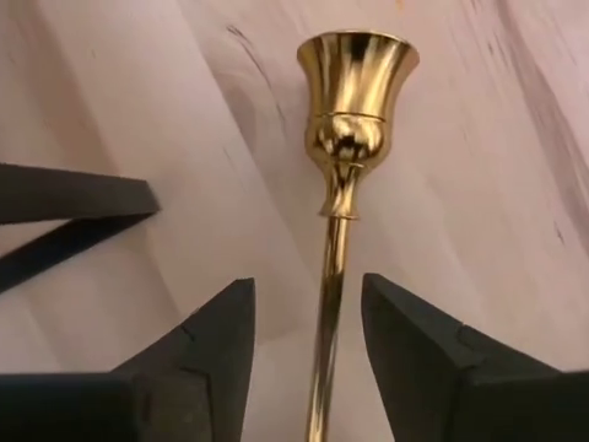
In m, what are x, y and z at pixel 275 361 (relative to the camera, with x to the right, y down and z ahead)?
(-0.006, 0.045, 0.126)

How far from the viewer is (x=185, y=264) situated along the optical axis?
4.87 inches

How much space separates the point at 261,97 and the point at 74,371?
0.106m

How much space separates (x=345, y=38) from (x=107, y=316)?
4.23 inches

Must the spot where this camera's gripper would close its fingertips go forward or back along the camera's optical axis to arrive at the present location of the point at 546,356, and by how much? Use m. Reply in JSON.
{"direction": "forward", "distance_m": 0.019}

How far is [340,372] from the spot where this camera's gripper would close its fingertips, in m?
0.035

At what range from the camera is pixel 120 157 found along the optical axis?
12.1 centimetres

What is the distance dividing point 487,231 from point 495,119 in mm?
34

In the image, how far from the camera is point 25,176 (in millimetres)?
74

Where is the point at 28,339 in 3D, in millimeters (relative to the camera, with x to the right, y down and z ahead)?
(-86, 39, 124)

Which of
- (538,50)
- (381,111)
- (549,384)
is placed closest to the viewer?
(549,384)

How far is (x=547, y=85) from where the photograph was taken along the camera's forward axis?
0.124m

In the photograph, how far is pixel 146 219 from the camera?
0.123 m

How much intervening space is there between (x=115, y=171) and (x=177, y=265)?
0.035 meters

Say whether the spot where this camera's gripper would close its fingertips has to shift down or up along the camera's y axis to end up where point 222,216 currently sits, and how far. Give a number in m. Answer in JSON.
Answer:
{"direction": "up", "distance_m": 0.020}

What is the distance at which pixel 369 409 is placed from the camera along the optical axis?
128 millimetres

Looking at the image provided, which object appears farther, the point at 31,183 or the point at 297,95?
the point at 297,95

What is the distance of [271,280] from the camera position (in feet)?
0.410

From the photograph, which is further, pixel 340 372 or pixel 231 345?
pixel 340 372

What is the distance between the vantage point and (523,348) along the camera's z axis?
128 mm

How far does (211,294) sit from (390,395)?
0.203 feet

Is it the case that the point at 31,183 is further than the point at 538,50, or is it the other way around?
the point at 538,50

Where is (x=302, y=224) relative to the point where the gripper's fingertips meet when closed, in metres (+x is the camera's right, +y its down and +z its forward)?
(-0.002, -0.018, 0.015)

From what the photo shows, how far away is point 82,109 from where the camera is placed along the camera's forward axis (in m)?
0.120

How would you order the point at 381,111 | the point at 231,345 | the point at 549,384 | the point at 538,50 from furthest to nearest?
the point at 538,50 → the point at 381,111 → the point at 231,345 → the point at 549,384

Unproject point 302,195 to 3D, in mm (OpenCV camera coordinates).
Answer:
(2, -8, 124)

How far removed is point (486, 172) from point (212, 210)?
0.279 ft
